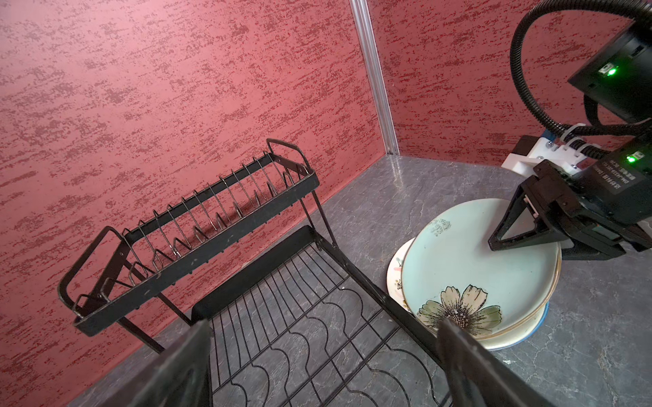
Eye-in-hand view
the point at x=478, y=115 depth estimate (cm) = 58.5
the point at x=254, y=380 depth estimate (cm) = 33.9
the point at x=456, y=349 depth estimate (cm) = 8.1
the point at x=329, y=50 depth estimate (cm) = 65.3
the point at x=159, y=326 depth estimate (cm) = 56.6
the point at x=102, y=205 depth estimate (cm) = 45.3
